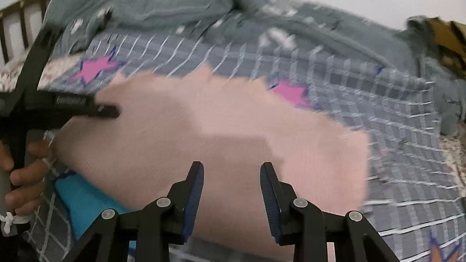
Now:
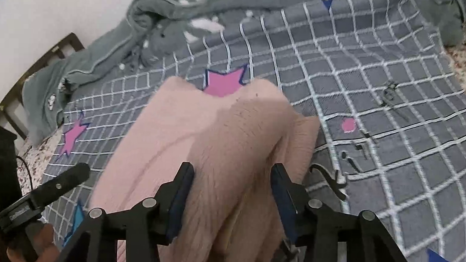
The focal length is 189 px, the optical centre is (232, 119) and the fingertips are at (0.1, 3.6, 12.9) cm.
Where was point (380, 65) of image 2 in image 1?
[398, 126]
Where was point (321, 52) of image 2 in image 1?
[362, 101]
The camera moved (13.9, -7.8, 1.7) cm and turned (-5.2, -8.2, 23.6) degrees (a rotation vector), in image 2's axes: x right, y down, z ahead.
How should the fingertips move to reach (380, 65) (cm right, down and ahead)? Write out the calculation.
In image 1: (398, 126)
Lens distortion: too large to triangulate
Depth ≈ 20.7 cm
Right of the camera ≈ 22.0 cm
Down from the camera ≈ -8.1 cm
Offset = (right, down, depth) - fingertips = (22.0, -8.1, 20.7) - (0.1, 3.6, 12.9) = (21.9, -11.7, 7.8) cm
Between the fingers? no
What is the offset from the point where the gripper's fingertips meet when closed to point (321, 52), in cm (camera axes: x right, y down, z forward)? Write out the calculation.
In image 1: (362, 101)
Lens distortion: too large to triangulate
Depth ≈ 27.8 cm
Right of the camera ≈ 15.0 cm
Down from the camera ≈ -11.4 cm
Offset = (right, down, depth) - fingertips = (15.0, -11.4, 27.8) - (0.1, 3.6, 12.9) = (14.9, -15.0, 14.9) cm
Between the fingers? no
